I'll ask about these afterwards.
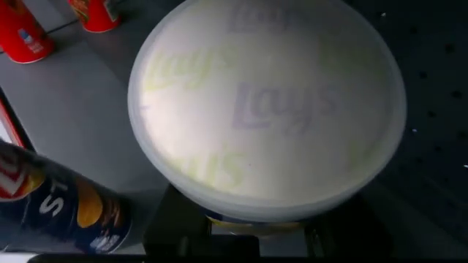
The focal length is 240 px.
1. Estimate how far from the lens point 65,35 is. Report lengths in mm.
409 mm
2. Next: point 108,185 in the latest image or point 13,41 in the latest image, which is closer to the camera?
point 108,185 in the latest image
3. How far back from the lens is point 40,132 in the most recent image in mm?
309 mm
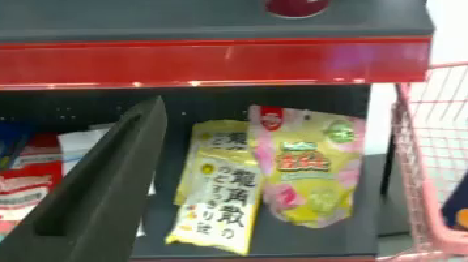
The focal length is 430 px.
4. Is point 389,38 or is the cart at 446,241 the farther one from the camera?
the cart at 446,241
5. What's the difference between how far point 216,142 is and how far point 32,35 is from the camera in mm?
430 mm
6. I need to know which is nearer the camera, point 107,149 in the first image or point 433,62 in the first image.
point 433,62 in the first image
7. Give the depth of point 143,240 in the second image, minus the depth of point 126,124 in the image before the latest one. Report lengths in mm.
401 mm
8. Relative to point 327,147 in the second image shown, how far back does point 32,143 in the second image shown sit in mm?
284 mm
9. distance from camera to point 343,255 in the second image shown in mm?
664 mm
